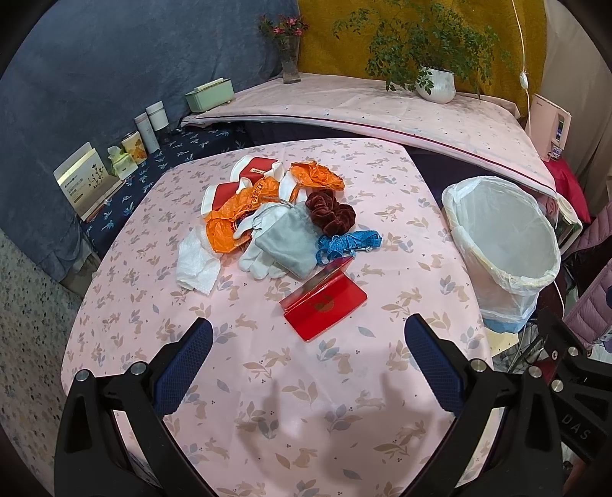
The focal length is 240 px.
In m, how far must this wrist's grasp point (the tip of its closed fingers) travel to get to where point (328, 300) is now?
0.140

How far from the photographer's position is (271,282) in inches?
11.55

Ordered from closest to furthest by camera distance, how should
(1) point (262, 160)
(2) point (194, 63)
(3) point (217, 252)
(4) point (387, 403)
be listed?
(4) point (387, 403)
(3) point (217, 252)
(1) point (262, 160)
(2) point (194, 63)

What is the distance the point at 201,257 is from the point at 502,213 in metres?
0.576

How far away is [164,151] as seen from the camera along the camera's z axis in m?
0.786

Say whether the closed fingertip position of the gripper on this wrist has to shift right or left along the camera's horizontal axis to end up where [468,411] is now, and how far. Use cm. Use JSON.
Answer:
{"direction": "right", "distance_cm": 4.7}

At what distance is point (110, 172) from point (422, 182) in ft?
3.502

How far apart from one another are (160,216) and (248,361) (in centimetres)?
38.2

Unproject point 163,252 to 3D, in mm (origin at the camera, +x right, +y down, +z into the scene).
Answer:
(-251, 7, 360)

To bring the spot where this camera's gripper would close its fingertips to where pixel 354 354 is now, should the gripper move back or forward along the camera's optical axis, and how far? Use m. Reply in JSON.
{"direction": "forward", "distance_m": 0.091}

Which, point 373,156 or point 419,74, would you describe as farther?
point 419,74

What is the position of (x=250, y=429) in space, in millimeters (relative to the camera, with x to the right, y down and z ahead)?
(-56, 180, 178)

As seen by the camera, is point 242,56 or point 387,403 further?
point 242,56

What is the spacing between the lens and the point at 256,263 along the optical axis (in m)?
0.303

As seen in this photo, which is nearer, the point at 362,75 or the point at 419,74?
the point at 419,74

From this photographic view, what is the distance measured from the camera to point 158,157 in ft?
2.468

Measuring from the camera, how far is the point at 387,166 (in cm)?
43.3

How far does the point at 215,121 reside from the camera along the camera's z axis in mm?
785

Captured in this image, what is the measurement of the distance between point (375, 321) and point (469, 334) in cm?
11.6

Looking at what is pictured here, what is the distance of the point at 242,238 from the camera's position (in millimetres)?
320

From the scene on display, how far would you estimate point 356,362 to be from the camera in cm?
21.7

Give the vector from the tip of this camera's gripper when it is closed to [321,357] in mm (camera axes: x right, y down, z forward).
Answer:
(15, 78, 93)

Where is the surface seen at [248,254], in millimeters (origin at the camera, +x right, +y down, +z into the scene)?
(-79, 8, 312)

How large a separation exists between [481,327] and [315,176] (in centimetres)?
30.7

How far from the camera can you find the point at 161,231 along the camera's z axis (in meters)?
0.402

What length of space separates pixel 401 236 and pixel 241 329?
0.245 meters

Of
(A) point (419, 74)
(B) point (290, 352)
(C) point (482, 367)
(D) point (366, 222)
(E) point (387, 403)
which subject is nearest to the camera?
(C) point (482, 367)
